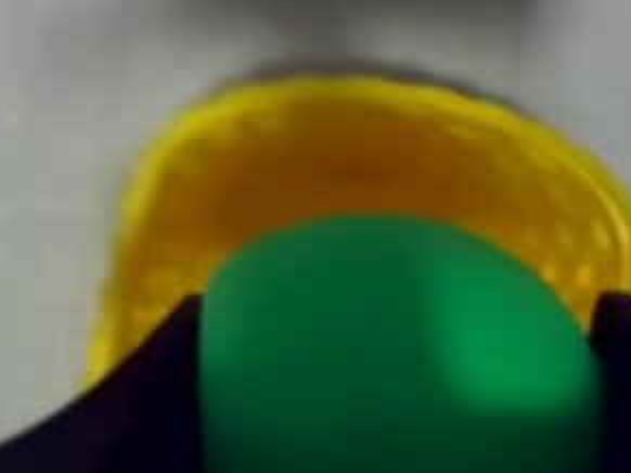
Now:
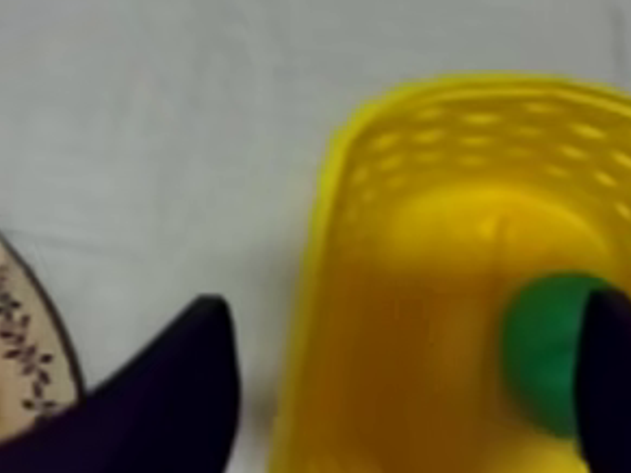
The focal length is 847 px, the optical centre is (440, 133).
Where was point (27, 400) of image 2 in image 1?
out of view
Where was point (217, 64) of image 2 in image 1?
out of view
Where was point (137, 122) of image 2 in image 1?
out of view
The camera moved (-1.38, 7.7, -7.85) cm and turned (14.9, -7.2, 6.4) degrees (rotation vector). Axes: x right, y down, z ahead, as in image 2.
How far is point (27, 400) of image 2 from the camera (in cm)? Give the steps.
In image 1: out of view, so can't triangulate
Depth ≈ 36.5 cm
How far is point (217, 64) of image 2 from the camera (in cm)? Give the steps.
In image 1: out of view, so can't triangulate
Depth ≈ 44.3 cm
